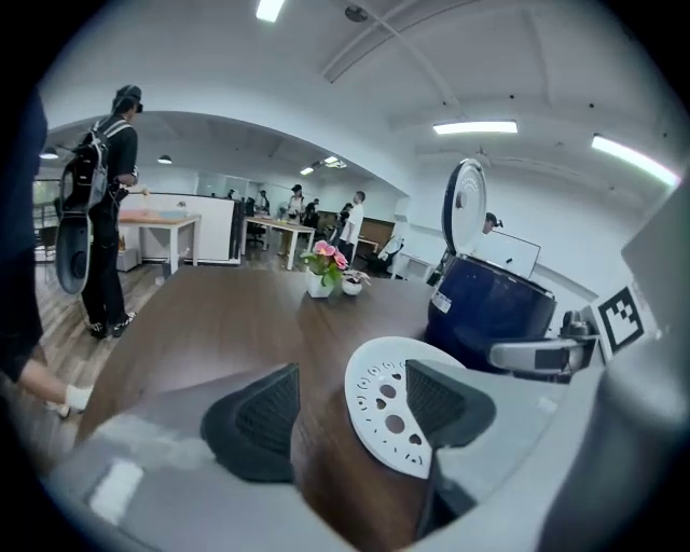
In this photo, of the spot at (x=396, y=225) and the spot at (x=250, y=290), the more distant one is the spot at (x=396, y=225).
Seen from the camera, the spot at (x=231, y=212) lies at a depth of 71.6 inches.
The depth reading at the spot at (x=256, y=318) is 11.6 inches.
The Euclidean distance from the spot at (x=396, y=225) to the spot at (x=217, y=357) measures 171.6 inches.
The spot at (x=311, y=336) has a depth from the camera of 11.6 inches.
